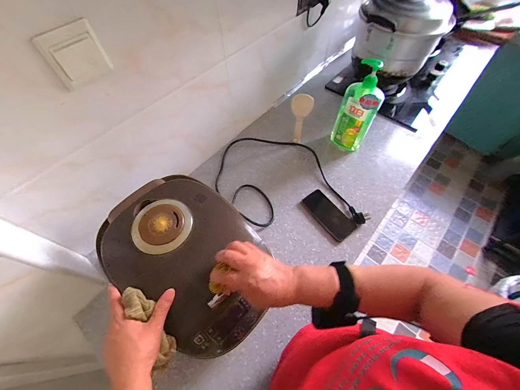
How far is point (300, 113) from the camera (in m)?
0.77
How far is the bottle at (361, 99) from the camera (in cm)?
73.5
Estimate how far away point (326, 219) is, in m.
0.70
